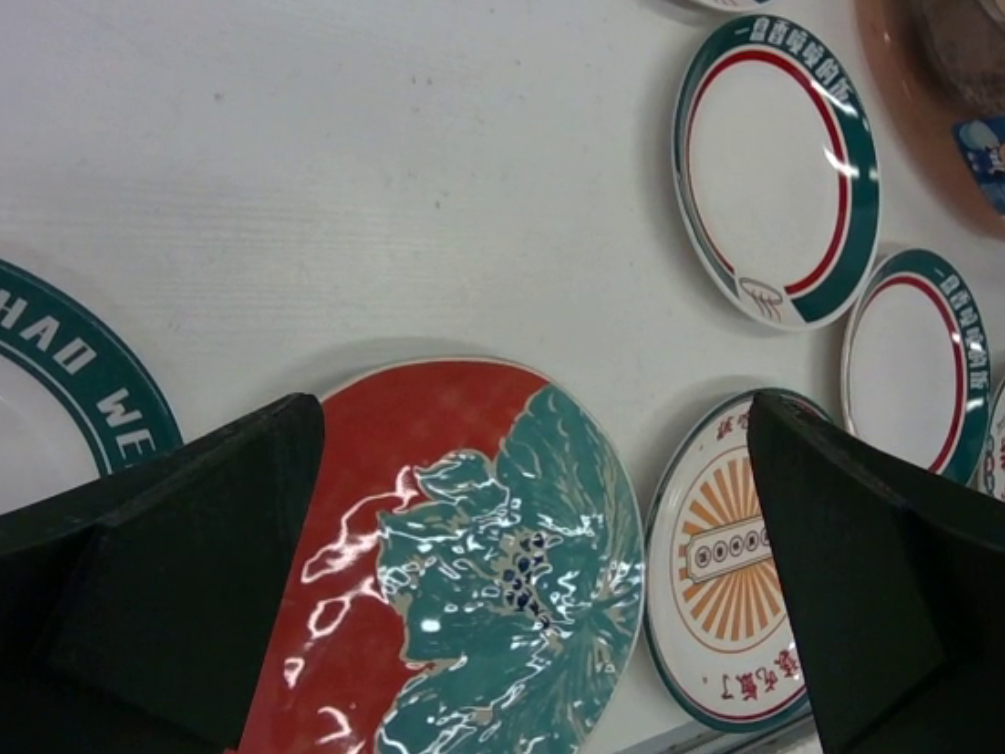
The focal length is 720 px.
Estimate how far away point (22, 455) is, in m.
0.237
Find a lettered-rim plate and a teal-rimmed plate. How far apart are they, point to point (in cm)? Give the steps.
Lettered-rim plate: at (772, 42), depth: about 45.0 cm
Teal-rimmed plate: at (68, 408), depth: about 24.2 cm
Gap in the image plane: about 36.9 cm
Depth gap = 45.0 - 24.2 = 20.8 cm
Total distance = sqrt(gap in the image plane^2 + depth gap^2) = sqrt(36.9^2 + 20.8^2) = 42.4 cm
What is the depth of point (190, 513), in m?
0.097
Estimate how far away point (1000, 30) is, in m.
0.454
